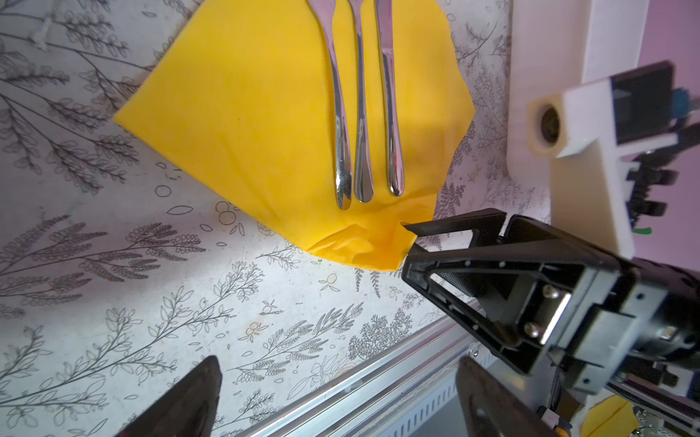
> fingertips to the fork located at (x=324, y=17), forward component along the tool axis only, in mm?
119
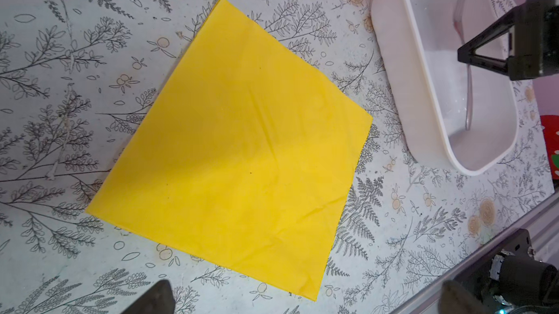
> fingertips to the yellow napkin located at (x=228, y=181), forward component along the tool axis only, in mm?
135
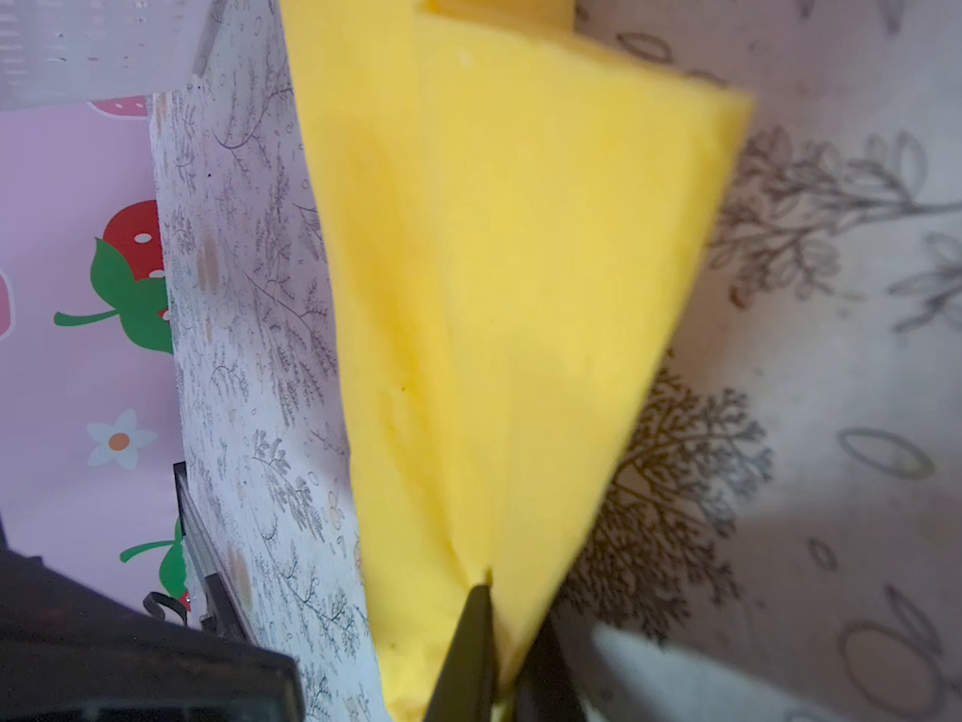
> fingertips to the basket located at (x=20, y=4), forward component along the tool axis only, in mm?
153
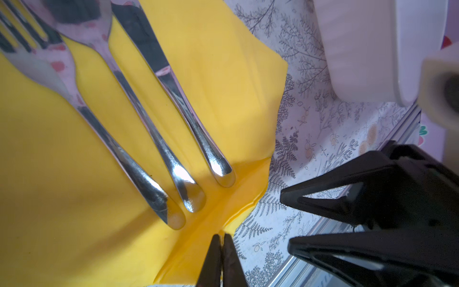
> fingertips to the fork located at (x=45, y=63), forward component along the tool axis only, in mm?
26
